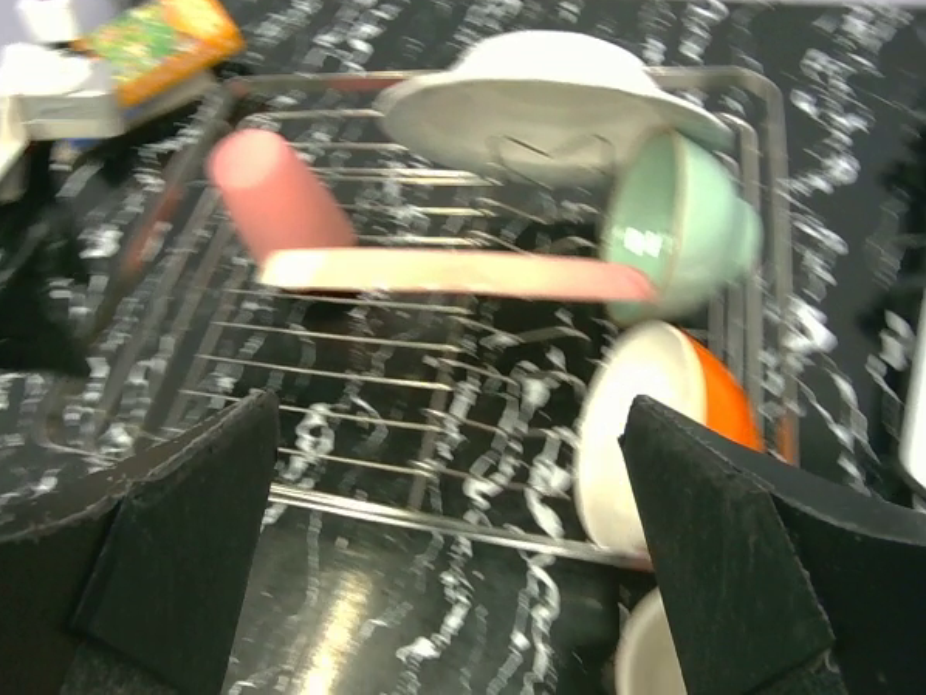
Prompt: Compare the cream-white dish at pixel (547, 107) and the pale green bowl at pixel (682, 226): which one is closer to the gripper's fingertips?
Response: the pale green bowl

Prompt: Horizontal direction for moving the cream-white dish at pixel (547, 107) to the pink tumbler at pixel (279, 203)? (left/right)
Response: left

